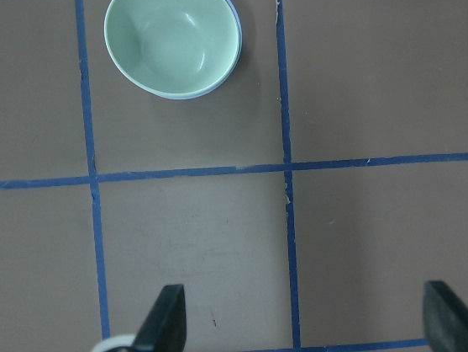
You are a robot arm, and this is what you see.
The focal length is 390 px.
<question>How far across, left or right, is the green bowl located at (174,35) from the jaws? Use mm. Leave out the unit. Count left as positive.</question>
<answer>131</answer>
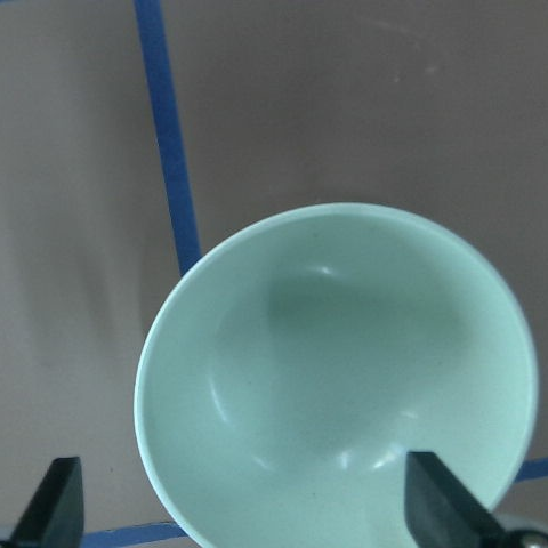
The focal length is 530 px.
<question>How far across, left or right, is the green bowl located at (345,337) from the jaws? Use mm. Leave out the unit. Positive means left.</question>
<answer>-47</answer>
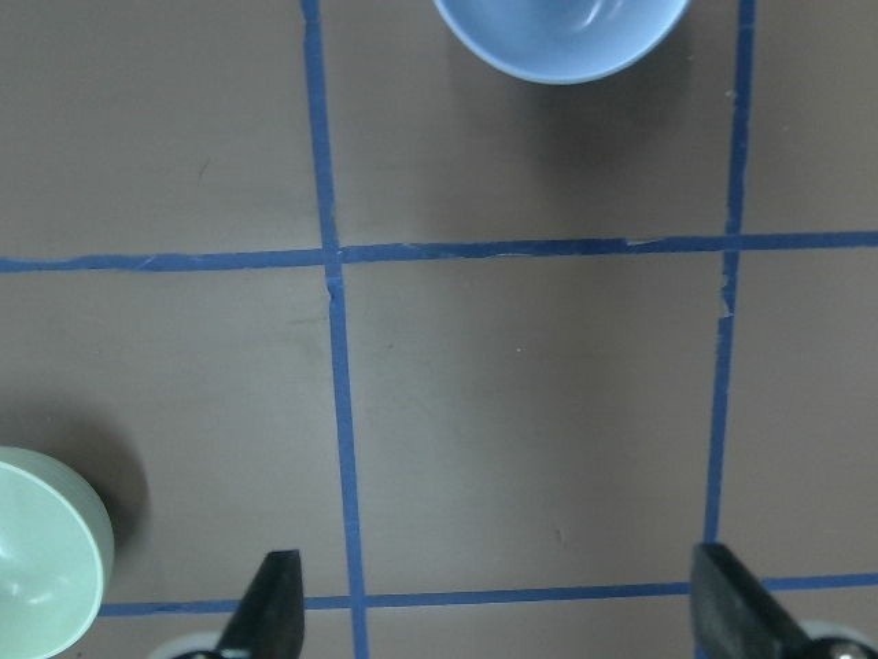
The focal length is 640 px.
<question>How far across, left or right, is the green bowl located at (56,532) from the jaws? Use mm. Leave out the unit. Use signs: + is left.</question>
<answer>264</answer>
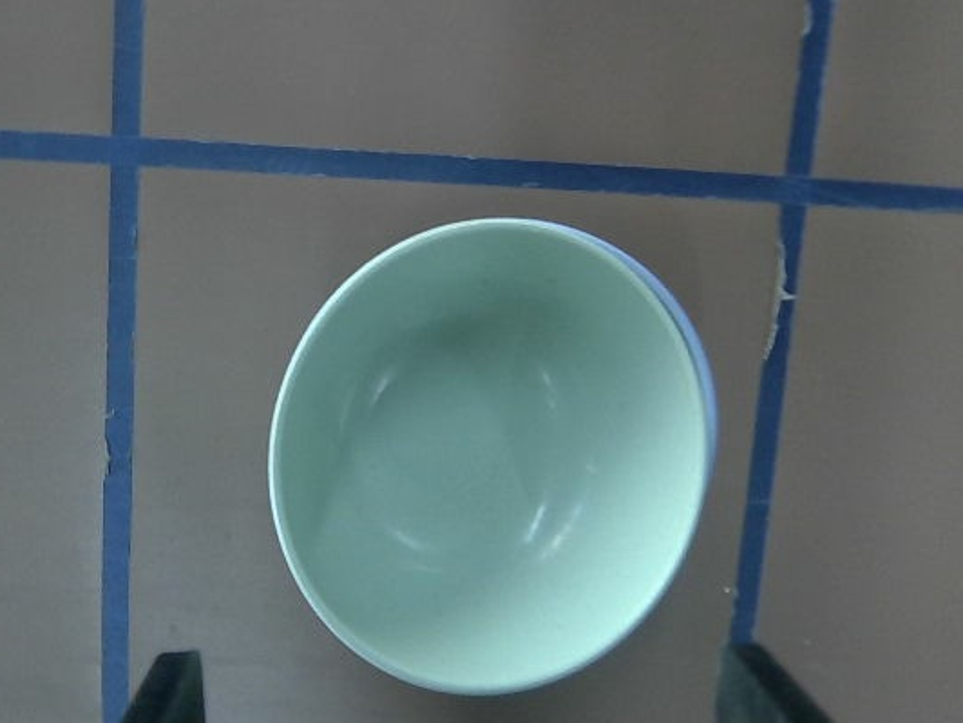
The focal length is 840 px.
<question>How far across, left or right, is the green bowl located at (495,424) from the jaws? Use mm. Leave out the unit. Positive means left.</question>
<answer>-25</answer>
